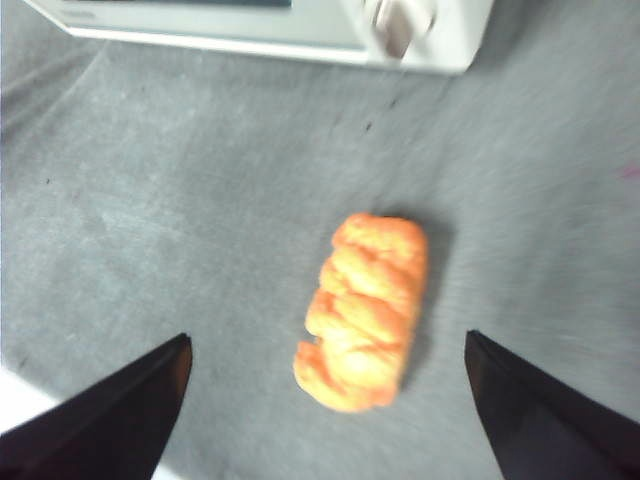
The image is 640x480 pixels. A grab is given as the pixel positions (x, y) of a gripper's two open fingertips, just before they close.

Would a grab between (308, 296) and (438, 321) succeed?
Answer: Yes

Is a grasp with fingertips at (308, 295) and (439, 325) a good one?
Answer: Yes

